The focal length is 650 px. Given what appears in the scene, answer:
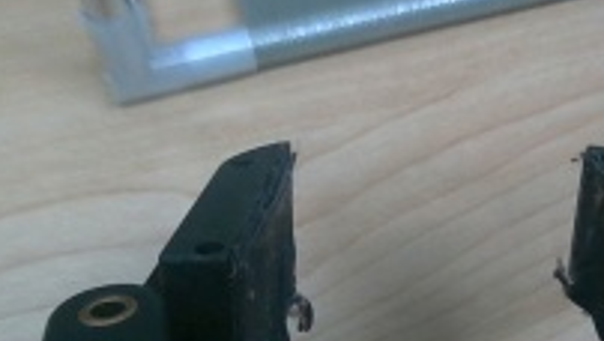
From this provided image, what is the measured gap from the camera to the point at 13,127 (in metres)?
0.17

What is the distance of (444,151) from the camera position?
0.505 feet

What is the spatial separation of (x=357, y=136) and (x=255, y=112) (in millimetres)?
26

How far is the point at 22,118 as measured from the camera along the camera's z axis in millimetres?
170

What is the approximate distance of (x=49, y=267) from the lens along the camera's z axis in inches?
5.82

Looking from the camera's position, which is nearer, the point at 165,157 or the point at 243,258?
the point at 243,258

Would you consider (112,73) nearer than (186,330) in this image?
No

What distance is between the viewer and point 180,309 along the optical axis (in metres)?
0.07

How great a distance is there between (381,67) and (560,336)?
8.0cm

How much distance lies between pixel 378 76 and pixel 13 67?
9.6 cm

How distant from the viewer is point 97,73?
0.578 feet

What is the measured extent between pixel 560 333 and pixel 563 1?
9.7 cm

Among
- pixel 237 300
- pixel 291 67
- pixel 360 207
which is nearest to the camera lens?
pixel 237 300

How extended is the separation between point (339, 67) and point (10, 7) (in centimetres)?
9.5

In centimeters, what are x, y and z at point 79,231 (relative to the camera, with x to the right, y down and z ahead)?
(-4.9, 1.4, 15.2)

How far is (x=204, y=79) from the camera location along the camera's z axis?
169 mm

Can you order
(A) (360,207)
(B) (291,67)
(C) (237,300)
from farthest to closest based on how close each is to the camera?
(B) (291,67) → (A) (360,207) → (C) (237,300)

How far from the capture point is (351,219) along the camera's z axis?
5.78 inches

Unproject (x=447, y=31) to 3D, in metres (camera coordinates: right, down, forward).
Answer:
(0.040, -0.038, 0.174)

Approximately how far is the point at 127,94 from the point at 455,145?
8.2cm

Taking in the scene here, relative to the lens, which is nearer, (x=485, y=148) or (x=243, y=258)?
(x=243, y=258)

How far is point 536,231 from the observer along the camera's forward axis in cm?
14.1

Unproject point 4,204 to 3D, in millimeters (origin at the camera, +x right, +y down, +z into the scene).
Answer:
(-68, 8, 157)
